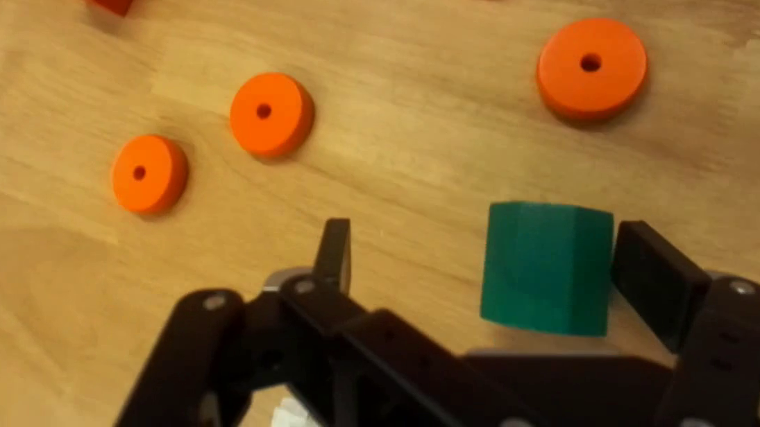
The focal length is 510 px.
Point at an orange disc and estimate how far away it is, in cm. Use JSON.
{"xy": [593, 60], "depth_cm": 18.3}
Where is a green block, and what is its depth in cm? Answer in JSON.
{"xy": [549, 238], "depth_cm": 15.2}
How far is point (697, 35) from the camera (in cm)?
17.9
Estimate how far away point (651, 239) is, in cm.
14.1
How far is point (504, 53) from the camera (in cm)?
20.0
